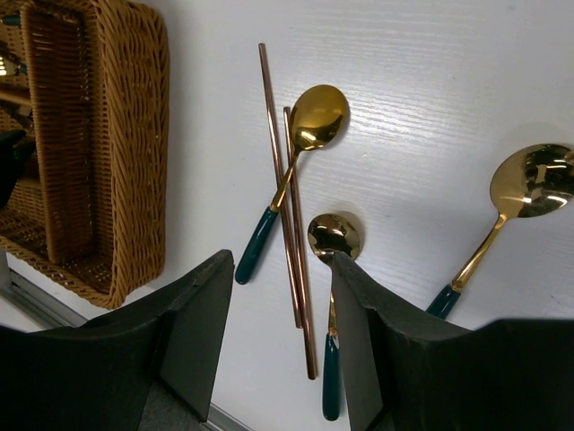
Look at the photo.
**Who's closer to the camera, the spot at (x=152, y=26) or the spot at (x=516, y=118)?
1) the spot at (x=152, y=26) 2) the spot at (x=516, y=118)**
2)

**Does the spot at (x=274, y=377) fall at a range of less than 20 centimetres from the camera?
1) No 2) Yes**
1)

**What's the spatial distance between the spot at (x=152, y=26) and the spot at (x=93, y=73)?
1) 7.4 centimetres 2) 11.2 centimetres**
2)

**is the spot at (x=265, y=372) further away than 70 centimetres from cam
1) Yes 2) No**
2)

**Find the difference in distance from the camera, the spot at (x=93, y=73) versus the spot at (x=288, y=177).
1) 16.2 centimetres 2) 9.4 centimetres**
2)

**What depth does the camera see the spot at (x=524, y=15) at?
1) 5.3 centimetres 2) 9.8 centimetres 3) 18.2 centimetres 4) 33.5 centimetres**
3)

